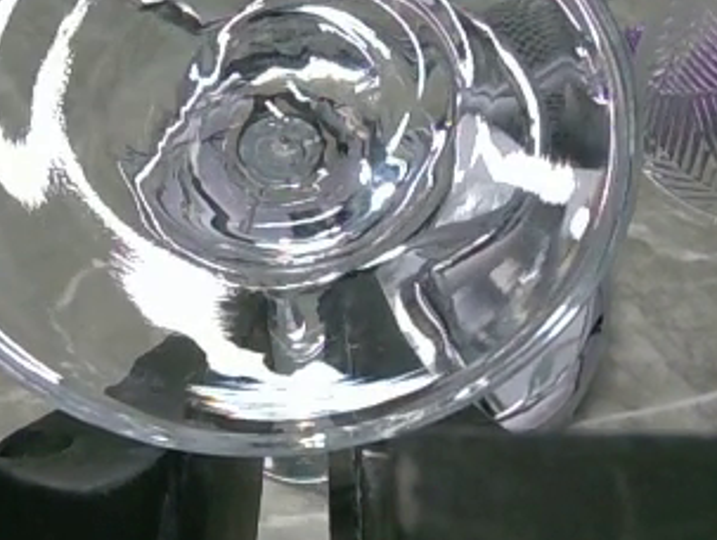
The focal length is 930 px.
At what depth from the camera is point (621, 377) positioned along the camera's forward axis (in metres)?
0.365

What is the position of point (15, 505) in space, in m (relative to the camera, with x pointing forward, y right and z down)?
(0.037, -0.013, 0.009)

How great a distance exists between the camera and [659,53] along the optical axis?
0.769 feet

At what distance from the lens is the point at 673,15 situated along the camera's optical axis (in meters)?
0.225

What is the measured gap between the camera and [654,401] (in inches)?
14.19

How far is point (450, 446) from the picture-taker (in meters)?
0.035

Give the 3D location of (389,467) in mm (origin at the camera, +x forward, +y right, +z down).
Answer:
(36, 1, 7)

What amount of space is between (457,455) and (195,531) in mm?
28

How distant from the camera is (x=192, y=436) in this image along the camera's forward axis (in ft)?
0.258

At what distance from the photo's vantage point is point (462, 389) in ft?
0.285

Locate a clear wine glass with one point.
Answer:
(270, 152)

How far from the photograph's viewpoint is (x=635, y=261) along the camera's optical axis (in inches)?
15.36
